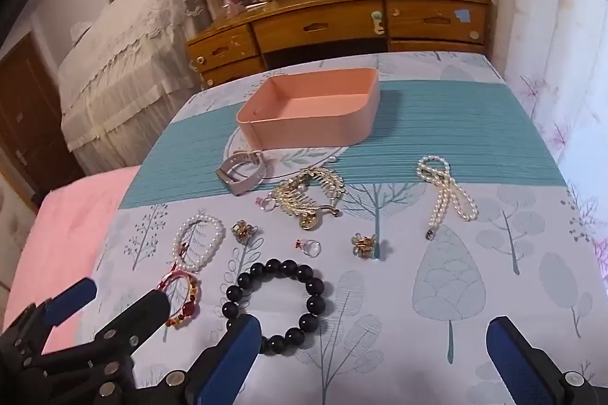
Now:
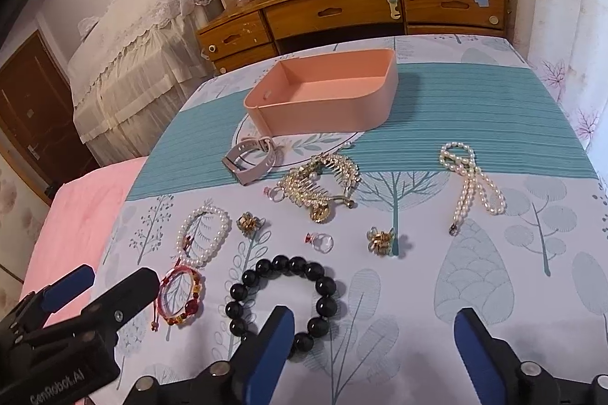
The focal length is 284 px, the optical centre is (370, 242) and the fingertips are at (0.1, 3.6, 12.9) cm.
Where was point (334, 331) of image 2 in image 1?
[323, 327]
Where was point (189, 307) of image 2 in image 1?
[186, 309]
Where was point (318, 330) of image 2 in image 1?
[309, 326]
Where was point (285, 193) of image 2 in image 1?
[276, 203]
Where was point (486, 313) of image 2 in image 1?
[460, 308]
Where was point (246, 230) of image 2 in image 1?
[240, 237]
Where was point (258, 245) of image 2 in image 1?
[251, 251]
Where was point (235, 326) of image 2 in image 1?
[231, 325]
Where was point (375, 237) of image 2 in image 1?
[359, 242]
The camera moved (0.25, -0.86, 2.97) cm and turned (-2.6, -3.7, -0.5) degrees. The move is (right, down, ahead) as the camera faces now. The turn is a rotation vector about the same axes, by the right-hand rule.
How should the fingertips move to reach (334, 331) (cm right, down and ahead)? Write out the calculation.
In image 1: (323, 327)
Lens distortion: small
With the camera's turn undone = (323, 327) rotated by (2.6, 3.7, 0.5) degrees = (341, 312)
Shift in y = 312 - 331 = -19 px
Pixels from centre = 312 - 242 = 70 px
Depth = (focal length × move down - pixels from centre × move ahead) / shift = (284 × (-0.86) - 70 × 2.97) / (-19) = (-244.24 - 207.9) / (-19) = -452.14 / (-19) = 23.8 cm
Right of the camera ≈ -3.2 cm
Down from the camera ≈ 7.8 cm
From the fingertips = (right, down, depth) - fingertips = (-3.2, 7.8, 23.8) - (0.1, 3.6, 12.9) = (-3.3, 4.2, 10.9) cm
Between the fingers? no
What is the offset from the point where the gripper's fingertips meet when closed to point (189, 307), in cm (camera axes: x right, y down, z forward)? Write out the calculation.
In image 1: (186, 309)
Lens distortion: too large to triangulate
Depth ≈ 25.7 cm
Right of the camera ≈ -19.8 cm
Down from the camera ≈ 7.2 cm
From the fingertips = (right, down, depth) - fingertips = (-19.8, 7.2, 25.7) - (0.1, 3.6, 12.9) = (-19.9, 3.6, 12.8) cm
Between the fingers? no
